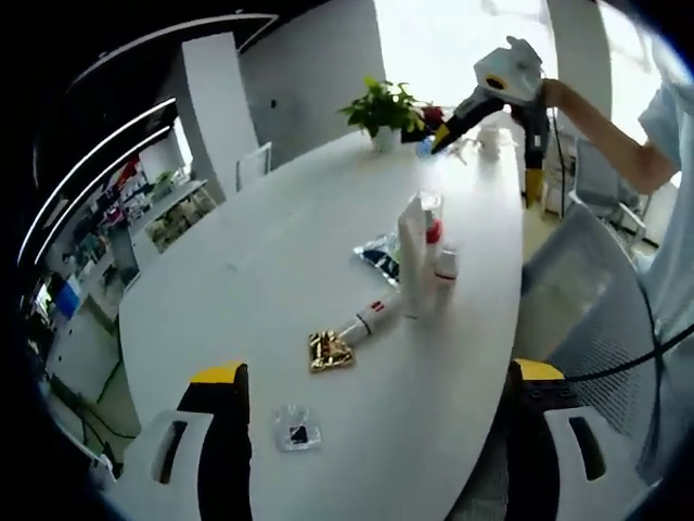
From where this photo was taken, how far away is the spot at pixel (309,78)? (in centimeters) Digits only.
192.3
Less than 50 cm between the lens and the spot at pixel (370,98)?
Nope.
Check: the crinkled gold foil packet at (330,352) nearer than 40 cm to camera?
Yep.
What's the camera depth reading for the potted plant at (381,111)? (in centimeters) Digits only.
84.6
